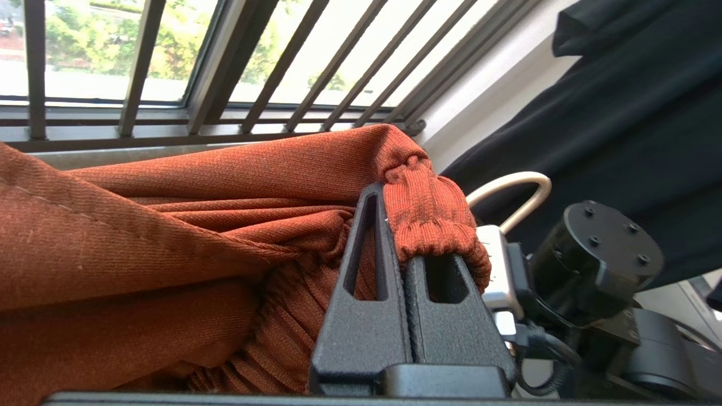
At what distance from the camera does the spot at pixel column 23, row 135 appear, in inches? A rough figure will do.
24 inches
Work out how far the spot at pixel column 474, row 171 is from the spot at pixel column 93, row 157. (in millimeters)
733 millimeters
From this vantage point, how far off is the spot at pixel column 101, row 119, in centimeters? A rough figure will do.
70 centimeters
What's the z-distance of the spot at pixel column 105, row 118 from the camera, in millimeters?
702 millimeters
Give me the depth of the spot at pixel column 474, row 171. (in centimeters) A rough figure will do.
69 centimeters
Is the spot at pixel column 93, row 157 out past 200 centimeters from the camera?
no
